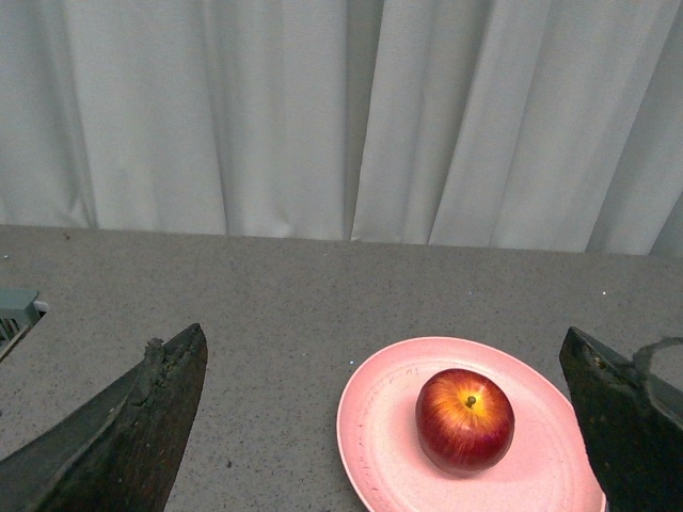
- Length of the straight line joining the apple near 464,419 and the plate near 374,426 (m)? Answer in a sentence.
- From the apple near 464,419 to the plate near 374,426 it is 0.098 meters.
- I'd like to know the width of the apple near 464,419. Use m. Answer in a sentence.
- The real-world width of the apple near 464,419 is close to 0.079 meters.
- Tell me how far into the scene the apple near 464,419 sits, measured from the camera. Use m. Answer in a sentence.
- The image puts the apple near 464,419 at a depth of 0.334 meters.
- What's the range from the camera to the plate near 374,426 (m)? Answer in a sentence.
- The distance between the lens and the plate near 374,426 is 0.399 meters.
